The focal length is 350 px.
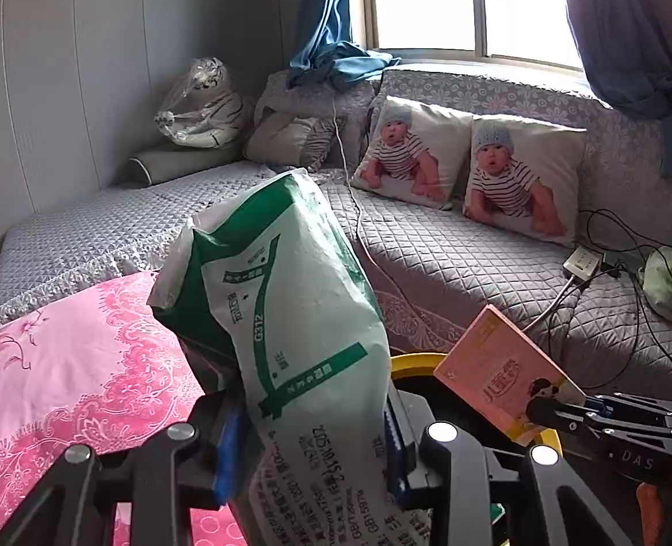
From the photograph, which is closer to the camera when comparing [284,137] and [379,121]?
[379,121]

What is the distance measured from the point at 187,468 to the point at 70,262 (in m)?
1.07

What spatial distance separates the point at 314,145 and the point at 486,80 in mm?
788

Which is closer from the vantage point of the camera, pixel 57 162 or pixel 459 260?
pixel 459 260

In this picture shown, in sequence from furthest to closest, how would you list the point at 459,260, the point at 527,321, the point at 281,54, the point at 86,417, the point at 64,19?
the point at 281,54, the point at 64,19, the point at 459,260, the point at 527,321, the point at 86,417

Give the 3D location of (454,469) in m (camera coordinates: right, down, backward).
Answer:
(0.027, 0.044, -0.067)

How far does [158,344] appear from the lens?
1.297 feet

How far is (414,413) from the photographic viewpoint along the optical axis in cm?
9.3

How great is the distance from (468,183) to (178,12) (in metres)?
1.80

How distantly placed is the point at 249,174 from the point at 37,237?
992mm

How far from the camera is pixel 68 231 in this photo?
1.07 meters

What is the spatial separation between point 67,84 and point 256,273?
1.93 metres

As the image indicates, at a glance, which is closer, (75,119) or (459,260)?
(459,260)

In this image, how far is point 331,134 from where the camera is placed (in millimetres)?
1504

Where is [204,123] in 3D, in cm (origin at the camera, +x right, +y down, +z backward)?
(-67.1, -77.6, -163.0)

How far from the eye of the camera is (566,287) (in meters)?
0.68

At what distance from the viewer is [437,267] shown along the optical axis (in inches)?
30.51

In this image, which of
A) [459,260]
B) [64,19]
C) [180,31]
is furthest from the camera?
[180,31]

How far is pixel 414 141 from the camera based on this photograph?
1144mm

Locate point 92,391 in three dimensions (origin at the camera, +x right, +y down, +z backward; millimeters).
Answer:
(-270, 134, -312)

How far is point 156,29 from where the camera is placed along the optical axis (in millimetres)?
1408

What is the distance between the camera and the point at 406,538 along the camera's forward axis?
0.08 m

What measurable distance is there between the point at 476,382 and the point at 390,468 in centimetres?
17.3
